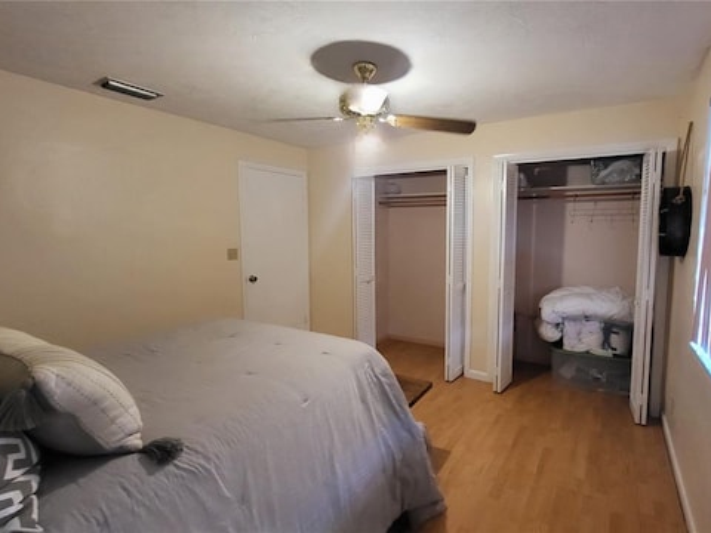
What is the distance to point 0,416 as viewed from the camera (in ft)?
2.87

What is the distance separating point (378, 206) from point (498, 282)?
1989mm

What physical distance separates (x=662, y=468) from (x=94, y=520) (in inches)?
105

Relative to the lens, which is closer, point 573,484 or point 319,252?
point 573,484

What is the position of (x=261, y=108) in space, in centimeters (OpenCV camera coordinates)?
(-67, -116, 293)

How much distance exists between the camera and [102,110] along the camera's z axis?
2.77 m

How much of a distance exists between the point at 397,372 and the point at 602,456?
6.30 feet

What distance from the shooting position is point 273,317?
160 inches

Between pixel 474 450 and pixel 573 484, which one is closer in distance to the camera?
pixel 573 484

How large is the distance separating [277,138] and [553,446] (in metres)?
3.45

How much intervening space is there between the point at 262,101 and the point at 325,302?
228cm

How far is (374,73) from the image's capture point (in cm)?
215

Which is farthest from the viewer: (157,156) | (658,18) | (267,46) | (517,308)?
(517,308)

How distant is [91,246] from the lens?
2.77 m

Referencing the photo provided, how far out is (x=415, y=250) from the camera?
4.71 m

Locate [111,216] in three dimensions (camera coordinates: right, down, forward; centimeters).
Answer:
(-167, -34, 286)

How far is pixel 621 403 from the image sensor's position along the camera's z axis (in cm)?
286

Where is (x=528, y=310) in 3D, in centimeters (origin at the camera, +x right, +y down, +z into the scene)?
(178, 45, 382)

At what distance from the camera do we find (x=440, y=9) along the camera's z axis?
1.56m

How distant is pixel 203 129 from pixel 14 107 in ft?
3.85

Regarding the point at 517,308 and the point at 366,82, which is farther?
the point at 517,308

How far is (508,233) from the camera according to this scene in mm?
3099

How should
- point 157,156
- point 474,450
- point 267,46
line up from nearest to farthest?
point 267,46 → point 474,450 → point 157,156
